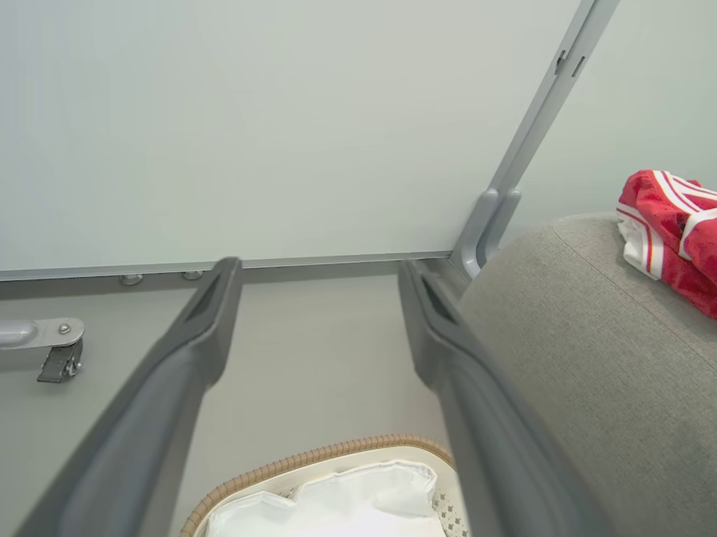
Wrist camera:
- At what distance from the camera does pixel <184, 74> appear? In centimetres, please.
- 44.1cm
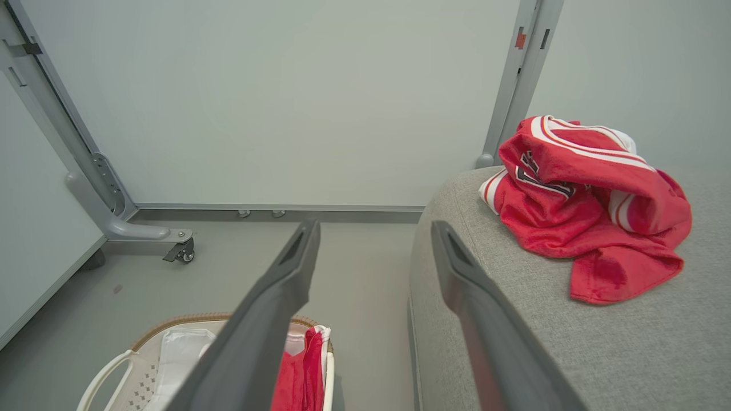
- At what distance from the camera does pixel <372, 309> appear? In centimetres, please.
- 59.9cm
